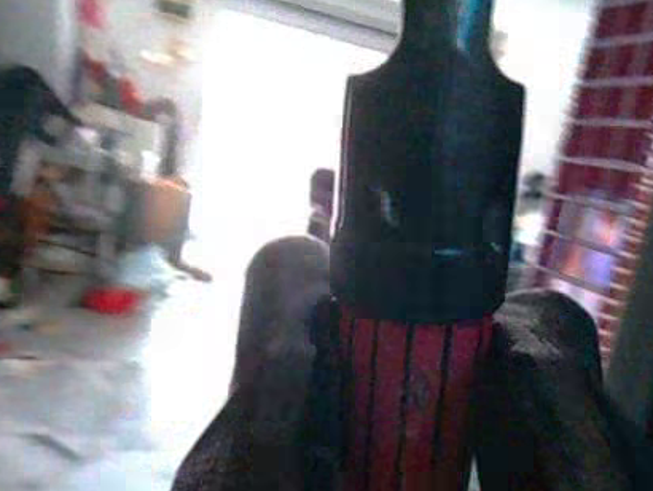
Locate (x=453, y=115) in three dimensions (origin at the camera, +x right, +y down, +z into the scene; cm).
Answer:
(1.4, -1.5, 7.4)

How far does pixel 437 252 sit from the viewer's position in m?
0.074

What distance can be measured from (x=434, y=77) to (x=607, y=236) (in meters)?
0.786

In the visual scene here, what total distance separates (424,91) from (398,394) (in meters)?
0.036

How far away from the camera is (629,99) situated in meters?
0.791

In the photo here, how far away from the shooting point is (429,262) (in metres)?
0.074

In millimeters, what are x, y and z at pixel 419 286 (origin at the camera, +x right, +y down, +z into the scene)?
(11, 5, 75)

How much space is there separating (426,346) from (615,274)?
2.466 feet

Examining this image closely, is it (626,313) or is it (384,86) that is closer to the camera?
(384,86)

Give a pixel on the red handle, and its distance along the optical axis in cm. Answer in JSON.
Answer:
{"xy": [406, 469], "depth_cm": 8.3}

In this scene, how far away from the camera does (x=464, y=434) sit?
8.7cm

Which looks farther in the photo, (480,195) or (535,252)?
(535,252)

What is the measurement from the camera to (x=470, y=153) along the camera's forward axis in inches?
2.93

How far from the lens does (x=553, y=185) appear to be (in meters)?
0.911

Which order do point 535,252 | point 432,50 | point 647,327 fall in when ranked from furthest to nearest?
point 535,252
point 647,327
point 432,50

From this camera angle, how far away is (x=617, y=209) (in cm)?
78.0

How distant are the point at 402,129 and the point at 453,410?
1.44 inches

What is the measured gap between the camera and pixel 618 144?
0.799 m
